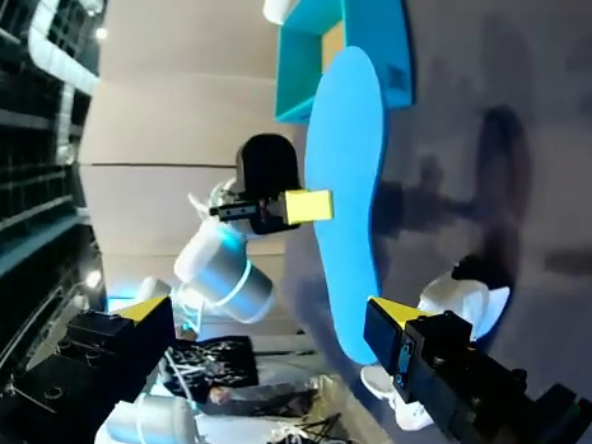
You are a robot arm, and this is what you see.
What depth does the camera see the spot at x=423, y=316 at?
I'd estimate 9.4 centimetres.
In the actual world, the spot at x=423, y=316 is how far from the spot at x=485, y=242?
Around 28.2 centimetres, point to point.
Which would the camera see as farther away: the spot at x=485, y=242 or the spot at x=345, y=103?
I'd go with the spot at x=485, y=242.
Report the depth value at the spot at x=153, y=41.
That's 128.1 centimetres.
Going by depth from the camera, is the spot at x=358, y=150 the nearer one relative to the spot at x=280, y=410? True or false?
True
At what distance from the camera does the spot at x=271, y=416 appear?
The camera is 246.6 centimetres from the spot at x=271, y=416.
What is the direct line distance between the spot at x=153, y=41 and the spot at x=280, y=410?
Somewhere around 364.2 centimetres.
